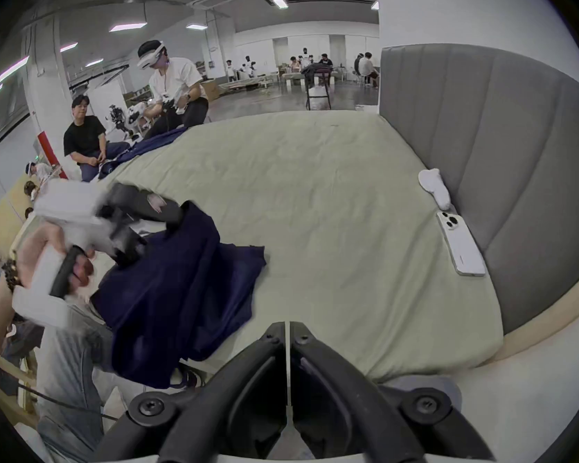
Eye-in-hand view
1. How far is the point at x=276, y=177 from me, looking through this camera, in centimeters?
48.8 centimeters
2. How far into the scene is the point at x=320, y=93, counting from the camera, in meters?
2.515 meters
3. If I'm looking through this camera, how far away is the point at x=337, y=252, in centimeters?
31.5 centimeters
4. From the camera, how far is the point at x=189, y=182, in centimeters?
53.4 centimeters
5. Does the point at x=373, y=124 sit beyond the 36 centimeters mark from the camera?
Yes
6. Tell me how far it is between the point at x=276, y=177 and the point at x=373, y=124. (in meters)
0.585 meters
